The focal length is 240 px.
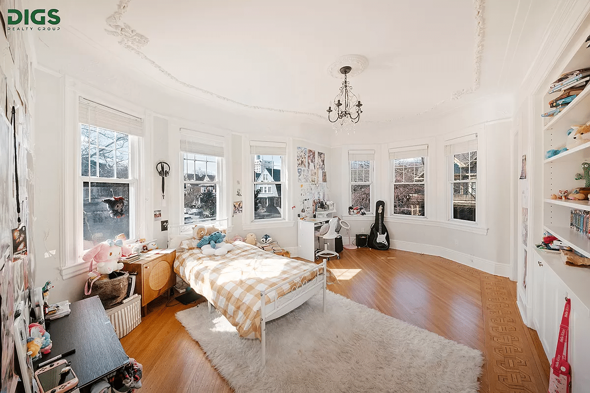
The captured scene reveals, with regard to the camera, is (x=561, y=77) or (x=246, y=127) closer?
(x=561, y=77)

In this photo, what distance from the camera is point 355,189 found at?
583cm

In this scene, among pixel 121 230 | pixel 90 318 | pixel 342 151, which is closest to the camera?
pixel 90 318

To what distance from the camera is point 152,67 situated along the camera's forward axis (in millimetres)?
2686

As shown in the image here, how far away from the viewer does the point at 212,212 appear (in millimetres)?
4117

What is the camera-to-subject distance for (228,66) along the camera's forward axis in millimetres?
2701

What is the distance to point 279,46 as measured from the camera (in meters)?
2.33

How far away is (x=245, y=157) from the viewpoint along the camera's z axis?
449 cm

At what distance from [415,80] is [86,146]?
3.92 metres

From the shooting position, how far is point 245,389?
173cm

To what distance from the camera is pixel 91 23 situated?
2008 mm

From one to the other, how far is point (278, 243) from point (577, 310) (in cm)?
398

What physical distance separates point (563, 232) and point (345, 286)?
2321mm

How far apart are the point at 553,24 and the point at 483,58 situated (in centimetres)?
69

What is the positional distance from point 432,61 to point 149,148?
357 cm

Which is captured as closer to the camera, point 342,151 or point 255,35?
point 255,35

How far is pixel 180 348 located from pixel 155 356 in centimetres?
20

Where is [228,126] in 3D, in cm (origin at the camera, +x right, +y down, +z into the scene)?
(-116, -123, 422)

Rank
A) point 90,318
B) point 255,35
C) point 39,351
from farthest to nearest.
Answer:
point 255,35, point 90,318, point 39,351

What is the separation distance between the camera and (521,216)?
283 centimetres

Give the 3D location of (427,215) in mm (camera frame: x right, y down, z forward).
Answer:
(2772, 406, 5051)

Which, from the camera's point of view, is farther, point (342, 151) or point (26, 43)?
point (342, 151)

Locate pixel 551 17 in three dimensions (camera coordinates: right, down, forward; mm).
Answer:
(1960, -1364, 1843)
